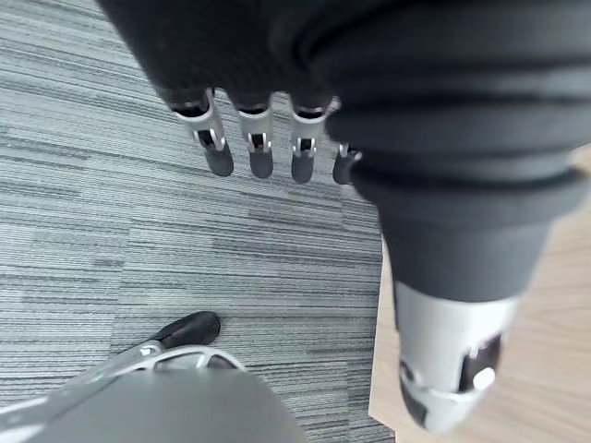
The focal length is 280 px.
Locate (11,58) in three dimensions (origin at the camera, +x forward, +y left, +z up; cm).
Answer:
(52.9, 56.5, 33.2)

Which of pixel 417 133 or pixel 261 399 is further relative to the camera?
pixel 261 399

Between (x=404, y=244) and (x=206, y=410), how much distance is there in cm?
14.1

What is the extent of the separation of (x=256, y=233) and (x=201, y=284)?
156mm

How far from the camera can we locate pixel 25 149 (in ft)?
1.652

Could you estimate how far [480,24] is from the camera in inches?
0.98

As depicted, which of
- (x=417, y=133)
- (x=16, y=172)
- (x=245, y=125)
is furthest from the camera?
(x=16, y=172)

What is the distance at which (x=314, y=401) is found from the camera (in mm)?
585

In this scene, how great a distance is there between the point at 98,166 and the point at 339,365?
0.642 m

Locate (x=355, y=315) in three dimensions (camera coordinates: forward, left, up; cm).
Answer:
(66.5, -12.7, -20.4)

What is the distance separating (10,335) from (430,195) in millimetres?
652

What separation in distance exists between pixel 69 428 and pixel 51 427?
1.1cm

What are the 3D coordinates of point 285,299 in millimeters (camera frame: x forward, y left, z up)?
(612, 37, -154)

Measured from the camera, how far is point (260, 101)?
0.102 meters

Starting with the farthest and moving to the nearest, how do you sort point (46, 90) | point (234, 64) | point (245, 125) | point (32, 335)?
point (46, 90)
point (32, 335)
point (245, 125)
point (234, 64)

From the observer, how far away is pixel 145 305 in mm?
515

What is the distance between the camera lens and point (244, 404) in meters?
0.146

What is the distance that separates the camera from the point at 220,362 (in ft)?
0.732

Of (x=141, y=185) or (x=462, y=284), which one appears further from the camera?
(x=141, y=185)

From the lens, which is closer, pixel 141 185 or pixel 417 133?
pixel 417 133

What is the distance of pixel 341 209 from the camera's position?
2.367ft

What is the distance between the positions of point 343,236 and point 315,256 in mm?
96

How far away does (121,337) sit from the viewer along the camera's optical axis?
0.492 metres
